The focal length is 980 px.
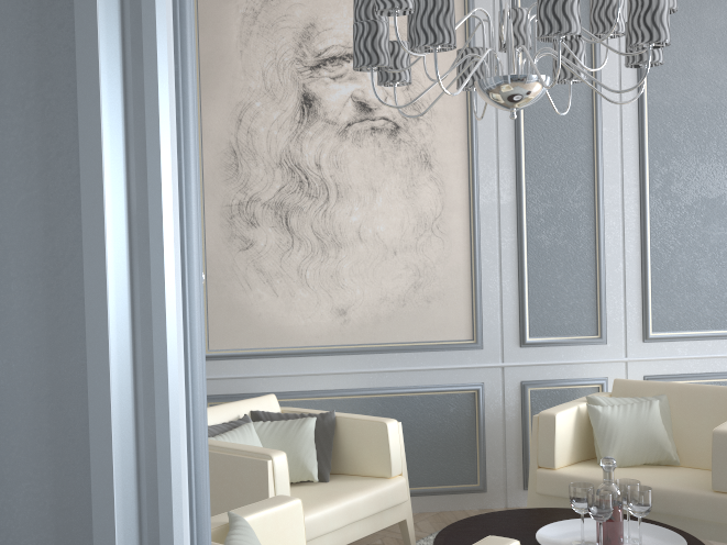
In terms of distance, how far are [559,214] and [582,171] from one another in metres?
0.23

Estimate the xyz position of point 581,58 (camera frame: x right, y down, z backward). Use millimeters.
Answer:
(745, -735, -3387)

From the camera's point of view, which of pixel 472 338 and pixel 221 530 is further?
pixel 472 338

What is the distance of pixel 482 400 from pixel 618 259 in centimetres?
91

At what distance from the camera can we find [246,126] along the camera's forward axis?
4.31m

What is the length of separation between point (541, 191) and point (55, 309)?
399 centimetres

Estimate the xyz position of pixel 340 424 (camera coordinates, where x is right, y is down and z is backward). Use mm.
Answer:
(-93, 607, -3897)

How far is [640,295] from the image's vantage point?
15.1ft

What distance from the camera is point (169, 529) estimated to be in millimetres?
723

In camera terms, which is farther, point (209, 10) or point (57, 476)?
point (209, 10)

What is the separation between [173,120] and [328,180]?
3658mm

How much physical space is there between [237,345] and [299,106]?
1108mm

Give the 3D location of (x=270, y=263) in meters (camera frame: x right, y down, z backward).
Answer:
(-0.42, -0.04, -4.35)

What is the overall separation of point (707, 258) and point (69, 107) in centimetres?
437

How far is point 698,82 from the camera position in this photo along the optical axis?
182 inches

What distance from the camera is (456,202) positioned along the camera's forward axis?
4.47 m

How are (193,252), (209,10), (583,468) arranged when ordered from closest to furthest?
1. (193,252)
2. (583,468)
3. (209,10)

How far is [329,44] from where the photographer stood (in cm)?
436

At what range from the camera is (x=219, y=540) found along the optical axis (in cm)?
243

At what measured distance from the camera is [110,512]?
27.4 inches

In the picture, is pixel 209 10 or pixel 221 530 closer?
pixel 221 530

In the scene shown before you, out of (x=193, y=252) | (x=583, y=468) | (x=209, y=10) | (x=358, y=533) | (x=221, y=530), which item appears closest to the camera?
(x=193, y=252)

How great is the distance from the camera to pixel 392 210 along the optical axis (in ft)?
14.5
